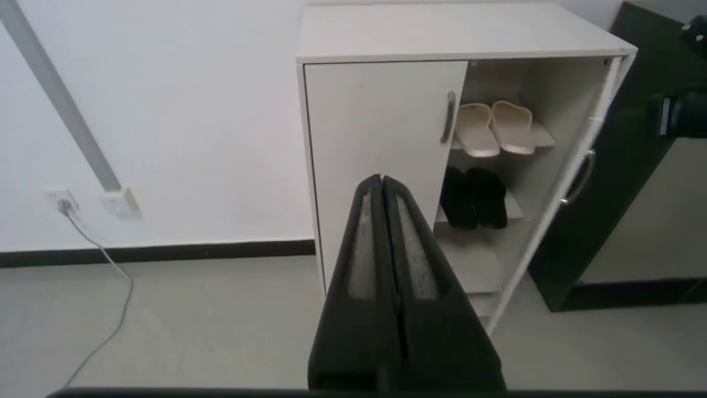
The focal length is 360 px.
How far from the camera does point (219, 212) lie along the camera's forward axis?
1.008 metres

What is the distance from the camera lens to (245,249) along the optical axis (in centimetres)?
110.1

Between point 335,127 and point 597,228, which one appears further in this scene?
point 597,228

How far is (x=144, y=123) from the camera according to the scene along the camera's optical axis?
0.814 metres

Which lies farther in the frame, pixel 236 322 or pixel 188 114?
pixel 236 322

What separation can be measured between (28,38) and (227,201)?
1.647 feet

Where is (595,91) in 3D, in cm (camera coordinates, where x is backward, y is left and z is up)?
(-56.1, -37.6, 17.1)

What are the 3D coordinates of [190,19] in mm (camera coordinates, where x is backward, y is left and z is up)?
(-683, 302, 342)

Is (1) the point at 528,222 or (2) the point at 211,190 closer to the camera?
(1) the point at 528,222

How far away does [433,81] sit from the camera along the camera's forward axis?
20.20 inches

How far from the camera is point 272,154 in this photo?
2.904 ft

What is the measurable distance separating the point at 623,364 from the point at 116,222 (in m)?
1.388

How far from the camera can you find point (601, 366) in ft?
3.004

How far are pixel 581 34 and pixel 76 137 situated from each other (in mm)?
994

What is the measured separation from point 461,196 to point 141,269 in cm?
94.4

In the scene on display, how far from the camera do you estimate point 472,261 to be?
0.964 m

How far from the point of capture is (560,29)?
566mm
